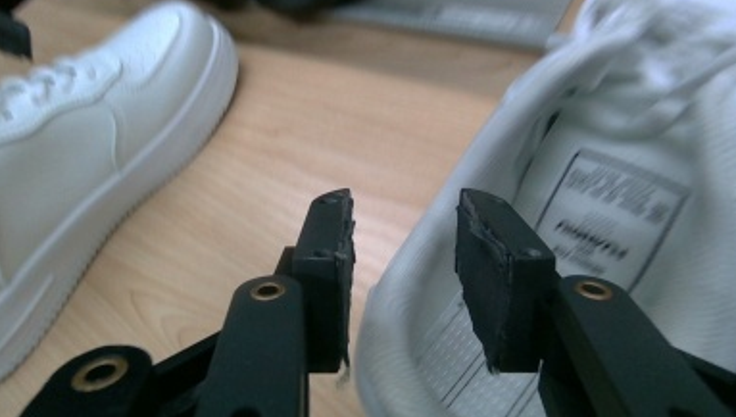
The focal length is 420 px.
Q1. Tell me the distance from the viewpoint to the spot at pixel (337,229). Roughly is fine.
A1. 9 cm

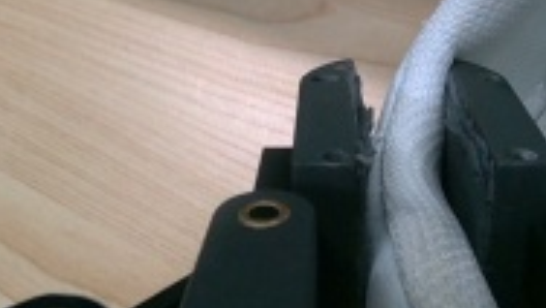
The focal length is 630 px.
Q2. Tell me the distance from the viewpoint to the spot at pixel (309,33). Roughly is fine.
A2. 21 cm

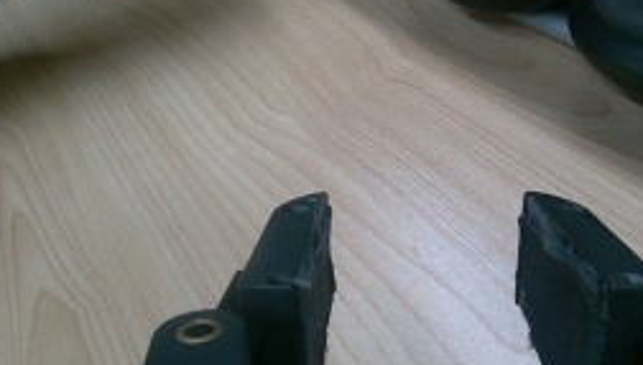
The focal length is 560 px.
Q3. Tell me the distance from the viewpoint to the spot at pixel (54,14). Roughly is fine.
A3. 42 cm

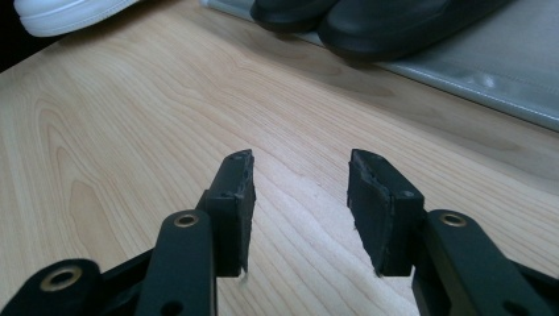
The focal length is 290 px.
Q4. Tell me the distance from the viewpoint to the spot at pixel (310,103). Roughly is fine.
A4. 23 cm

